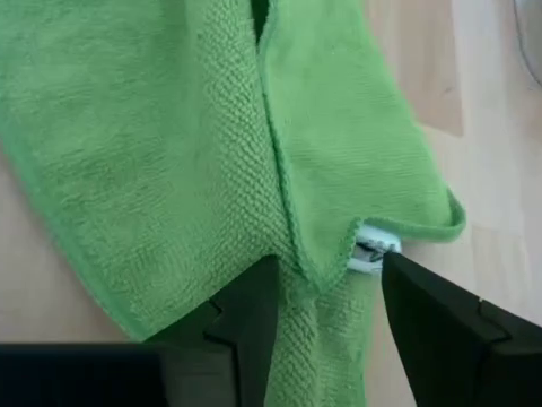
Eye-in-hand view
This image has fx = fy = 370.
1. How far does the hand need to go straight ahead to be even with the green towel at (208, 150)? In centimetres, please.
1.9
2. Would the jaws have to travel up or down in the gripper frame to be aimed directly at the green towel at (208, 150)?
up
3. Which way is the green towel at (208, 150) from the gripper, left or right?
left
